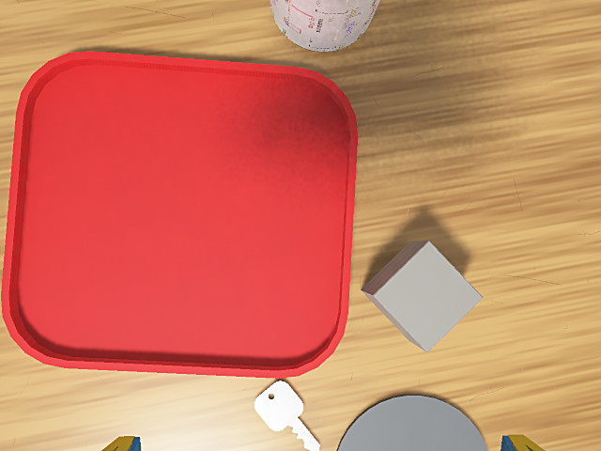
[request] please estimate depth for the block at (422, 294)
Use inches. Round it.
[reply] Roughly 12 in.
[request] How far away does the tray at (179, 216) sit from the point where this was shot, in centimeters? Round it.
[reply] 35 cm or so.
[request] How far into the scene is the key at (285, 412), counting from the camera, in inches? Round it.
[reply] 14 in, roughly.
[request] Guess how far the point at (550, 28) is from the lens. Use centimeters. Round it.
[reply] Around 37 cm.
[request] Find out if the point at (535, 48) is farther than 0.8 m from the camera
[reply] no
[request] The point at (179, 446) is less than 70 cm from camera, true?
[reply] yes
